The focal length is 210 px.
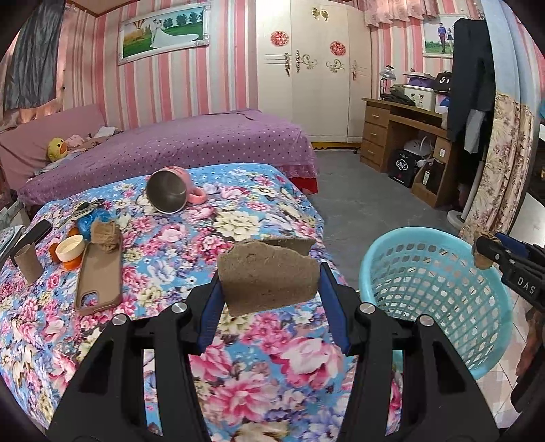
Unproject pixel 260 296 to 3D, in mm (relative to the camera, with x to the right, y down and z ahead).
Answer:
(-6, 42, 104)

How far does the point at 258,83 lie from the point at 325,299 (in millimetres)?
2409

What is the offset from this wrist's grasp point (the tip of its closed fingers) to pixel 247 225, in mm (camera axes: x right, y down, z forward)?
(-34, -22, 158)

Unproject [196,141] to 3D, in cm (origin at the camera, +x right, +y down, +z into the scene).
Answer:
(-37.3, -37.1, 94.5)

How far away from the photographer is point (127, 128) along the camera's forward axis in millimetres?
2272

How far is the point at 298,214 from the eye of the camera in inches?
13.12

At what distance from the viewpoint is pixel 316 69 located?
6.591 ft

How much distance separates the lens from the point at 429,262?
28.0cm

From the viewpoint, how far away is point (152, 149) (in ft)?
2.986

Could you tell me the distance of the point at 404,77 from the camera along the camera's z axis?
5.535 ft

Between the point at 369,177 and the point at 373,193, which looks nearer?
the point at 373,193

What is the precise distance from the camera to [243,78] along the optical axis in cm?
240.1

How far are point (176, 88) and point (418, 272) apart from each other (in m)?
3.057

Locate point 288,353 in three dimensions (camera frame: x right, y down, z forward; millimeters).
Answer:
(13, 113, 147)

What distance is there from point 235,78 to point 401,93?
2.075 m

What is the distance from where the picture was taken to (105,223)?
232 mm

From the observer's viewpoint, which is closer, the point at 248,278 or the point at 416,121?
the point at 248,278

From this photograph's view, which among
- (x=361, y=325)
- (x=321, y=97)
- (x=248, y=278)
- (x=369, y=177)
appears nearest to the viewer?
(x=361, y=325)

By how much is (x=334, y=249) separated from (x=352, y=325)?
0.977 metres

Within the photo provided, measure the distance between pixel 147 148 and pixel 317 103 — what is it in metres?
2.052

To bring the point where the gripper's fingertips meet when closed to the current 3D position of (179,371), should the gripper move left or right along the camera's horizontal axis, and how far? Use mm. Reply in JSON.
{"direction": "left", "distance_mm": 26}

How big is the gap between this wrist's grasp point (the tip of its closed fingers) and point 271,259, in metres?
0.034

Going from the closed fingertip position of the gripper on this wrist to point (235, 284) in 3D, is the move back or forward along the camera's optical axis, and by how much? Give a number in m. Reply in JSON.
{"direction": "back", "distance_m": 0.032}

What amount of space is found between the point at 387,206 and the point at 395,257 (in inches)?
48.73

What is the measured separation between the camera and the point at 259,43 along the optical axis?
1.724 m

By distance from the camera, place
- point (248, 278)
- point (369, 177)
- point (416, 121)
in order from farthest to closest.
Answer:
point (369, 177) → point (416, 121) → point (248, 278)

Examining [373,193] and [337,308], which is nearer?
[337,308]
